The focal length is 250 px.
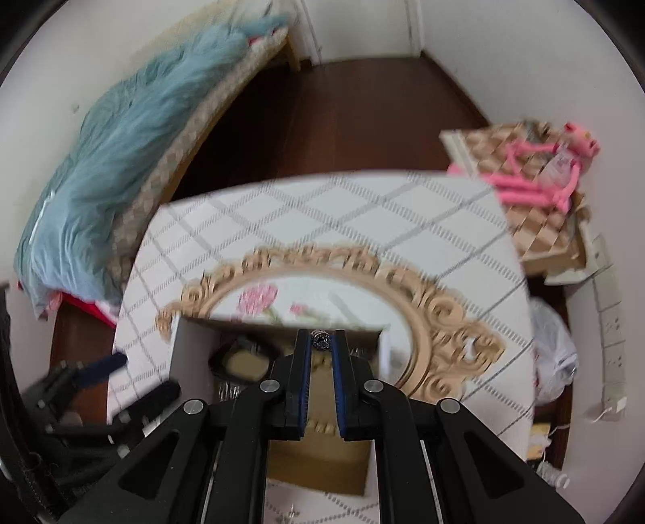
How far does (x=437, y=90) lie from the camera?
3.592 ft

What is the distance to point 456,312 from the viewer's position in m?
0.213

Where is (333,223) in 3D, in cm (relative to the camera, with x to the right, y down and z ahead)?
(1.6, -5.8, 28.4)

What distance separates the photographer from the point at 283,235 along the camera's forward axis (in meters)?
0.294

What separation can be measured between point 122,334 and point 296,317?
30.2 cm

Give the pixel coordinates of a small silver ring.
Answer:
[321,341]

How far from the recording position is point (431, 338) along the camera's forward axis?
0.209 metres

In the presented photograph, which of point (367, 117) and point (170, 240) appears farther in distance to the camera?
point (367, 117)

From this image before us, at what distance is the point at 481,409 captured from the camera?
16.9 cm

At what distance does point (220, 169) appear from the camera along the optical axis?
3.686 feet

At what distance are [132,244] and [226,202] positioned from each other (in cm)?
30.9

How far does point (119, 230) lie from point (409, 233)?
0.568 meters

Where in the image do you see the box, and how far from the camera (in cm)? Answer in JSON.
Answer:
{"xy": [323, 460], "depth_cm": 18.2}

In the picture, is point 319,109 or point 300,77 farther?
point 300,77

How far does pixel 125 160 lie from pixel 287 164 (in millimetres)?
738

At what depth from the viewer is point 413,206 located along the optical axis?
0.270m

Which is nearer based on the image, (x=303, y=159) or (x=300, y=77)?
(x=303, y=159)

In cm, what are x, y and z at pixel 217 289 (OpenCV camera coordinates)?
(-12.5, 1.9, 28.5)

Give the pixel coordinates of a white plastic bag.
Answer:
[556,355]

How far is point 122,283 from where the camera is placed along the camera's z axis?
41.1 cm
